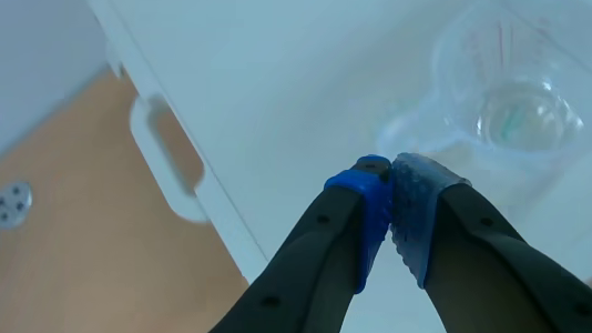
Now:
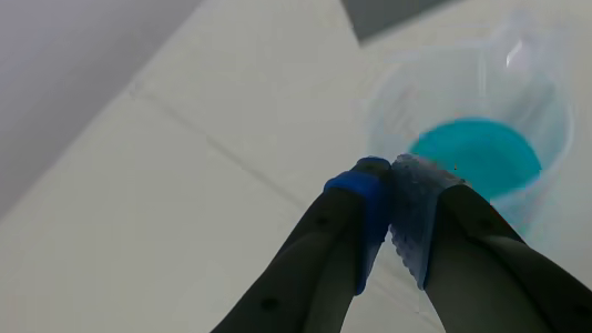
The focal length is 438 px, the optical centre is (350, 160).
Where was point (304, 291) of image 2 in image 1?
on the gripper
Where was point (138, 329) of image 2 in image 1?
[240, 12]
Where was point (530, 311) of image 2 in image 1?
on the gripper
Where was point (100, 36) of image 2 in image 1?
out of view
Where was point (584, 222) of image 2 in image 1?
out of view
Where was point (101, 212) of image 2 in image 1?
out of view
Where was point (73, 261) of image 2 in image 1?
out of view
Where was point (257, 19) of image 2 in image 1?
out of view
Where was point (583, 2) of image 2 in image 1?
out of view
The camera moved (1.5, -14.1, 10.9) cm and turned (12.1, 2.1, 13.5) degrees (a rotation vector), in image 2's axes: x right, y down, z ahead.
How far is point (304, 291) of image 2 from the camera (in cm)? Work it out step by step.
In image 1: it moves with the camera, so can't triangulate
Depth ≈ 7.2 cm
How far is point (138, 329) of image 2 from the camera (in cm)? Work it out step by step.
In image 1: (240, 12)
Lens distortion: small
Corrected for the turn = (240, 12) rotated by (-12.1, -2.1, -13.5) degrees = (208, 138)
Shift in y = 138 - 329 = -191 px
Pixels from centre = 138 - 160 = -22 px
Depth = (focal length × move down - pixels from centre × move ahead) / shift = (438 × (-14.1) - (-22) × 10.9) / (-191) = (-6175.8 - (-239.8)) / (-191) = -5936 / (-191) = 31.1 cm
